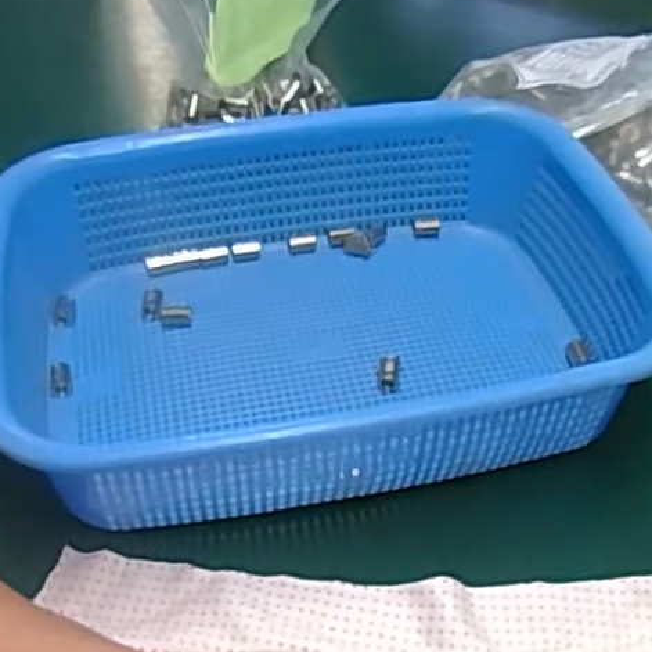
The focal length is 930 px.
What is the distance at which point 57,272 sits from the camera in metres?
0.469

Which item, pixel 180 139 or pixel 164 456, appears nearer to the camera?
pixel 164 456

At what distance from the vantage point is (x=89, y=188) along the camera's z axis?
465 millimetres

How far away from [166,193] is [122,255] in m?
0.042

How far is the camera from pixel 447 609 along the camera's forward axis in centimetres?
34.7

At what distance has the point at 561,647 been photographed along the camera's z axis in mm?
341

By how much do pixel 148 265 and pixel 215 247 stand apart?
0.037 m

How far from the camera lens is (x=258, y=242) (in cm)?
51.0

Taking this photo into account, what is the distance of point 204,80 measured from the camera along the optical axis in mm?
608

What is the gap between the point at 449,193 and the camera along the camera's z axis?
51.1 centimetres

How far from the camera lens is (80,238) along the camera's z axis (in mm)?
478

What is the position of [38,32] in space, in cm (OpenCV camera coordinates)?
(-22.3, -22.7, 72.5)

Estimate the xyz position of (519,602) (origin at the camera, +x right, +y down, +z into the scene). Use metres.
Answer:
(0.075, 0.107, 0.355)

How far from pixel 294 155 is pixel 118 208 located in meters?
0.095

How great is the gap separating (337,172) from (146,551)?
9.06 inches

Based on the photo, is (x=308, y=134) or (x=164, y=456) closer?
(x=164, y=456)

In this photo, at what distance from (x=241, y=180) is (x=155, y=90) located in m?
0.213

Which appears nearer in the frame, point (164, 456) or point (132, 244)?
point (164, 456)

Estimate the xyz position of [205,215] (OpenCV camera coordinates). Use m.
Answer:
(-0.064, -0.059, 0.496)

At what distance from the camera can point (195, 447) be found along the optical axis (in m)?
0.319

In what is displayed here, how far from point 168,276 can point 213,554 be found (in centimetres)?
17.6
